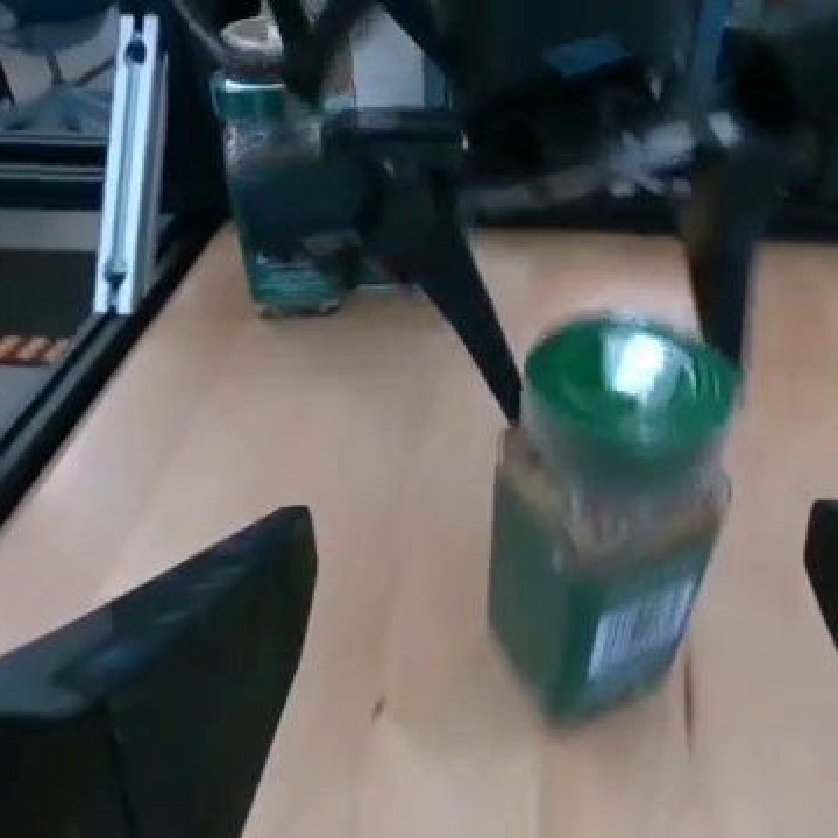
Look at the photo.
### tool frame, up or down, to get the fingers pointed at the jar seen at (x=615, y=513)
down

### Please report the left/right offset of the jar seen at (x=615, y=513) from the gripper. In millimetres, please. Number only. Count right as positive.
17

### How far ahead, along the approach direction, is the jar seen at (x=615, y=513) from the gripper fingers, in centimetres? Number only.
4.9

